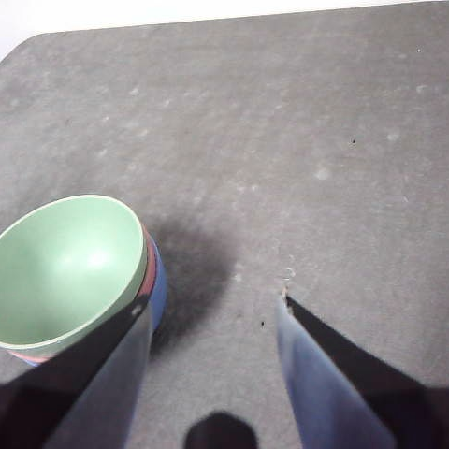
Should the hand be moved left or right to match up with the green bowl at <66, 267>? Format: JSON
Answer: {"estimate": "left"}
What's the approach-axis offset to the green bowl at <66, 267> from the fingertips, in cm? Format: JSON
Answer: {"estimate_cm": 27.0}
